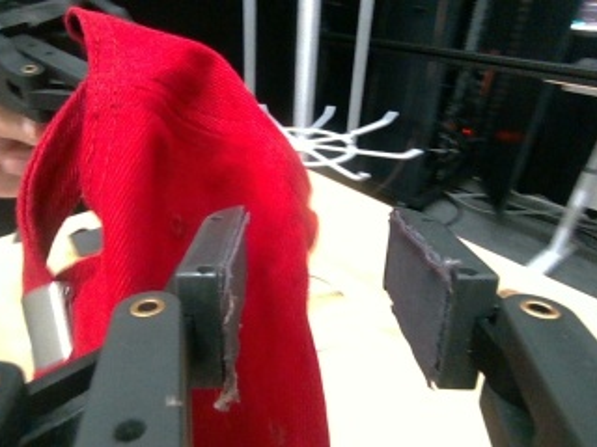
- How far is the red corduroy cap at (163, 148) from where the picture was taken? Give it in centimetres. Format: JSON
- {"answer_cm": 12}
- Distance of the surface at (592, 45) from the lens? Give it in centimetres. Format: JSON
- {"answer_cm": 141}
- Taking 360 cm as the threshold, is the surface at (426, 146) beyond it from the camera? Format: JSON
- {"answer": false}
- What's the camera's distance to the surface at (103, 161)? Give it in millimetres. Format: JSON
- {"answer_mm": 110}
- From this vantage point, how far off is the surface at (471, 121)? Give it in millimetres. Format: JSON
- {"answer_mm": 2047}
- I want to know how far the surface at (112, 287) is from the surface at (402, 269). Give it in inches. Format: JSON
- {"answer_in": 3}
